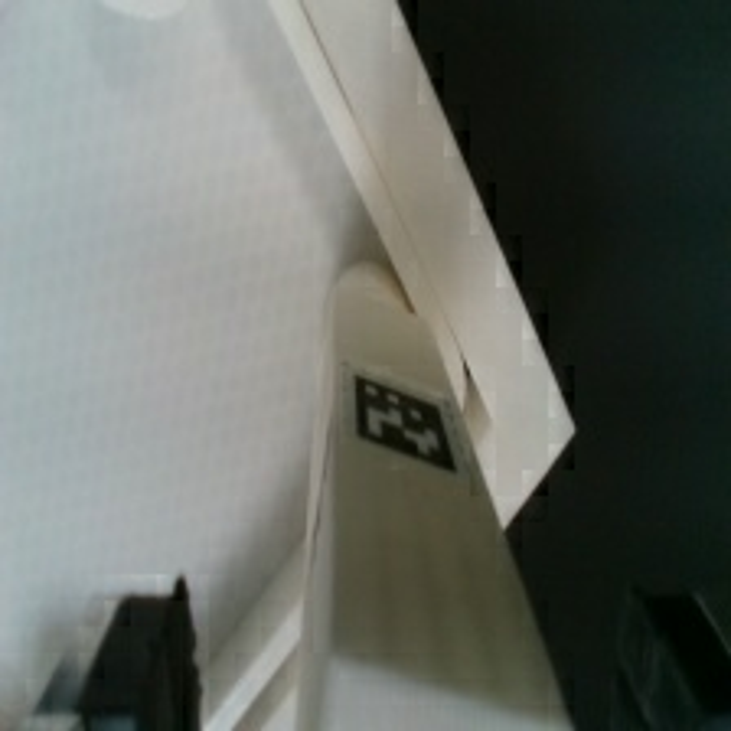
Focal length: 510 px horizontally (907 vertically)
Estimate depth: point 66,324. Report lengths in cm. No need to be exact. -> Point 66,324 sits about 18cm away.
What's the camera's distance to point 540,533 in cm? No need to be exact. -> Looks like 21cm.
Compute the depth of point 239,533 in camera coordinates. Report lengths in cm. No need to be exact. -> Around 20cm.
Depth of point 8,419 from the viewer in cm? No need to be exact. -> It's roughly 18cm from the lens.
Find the depth of point 494,412. Report lengths in cm. No need to be exact. -> About 17cm.
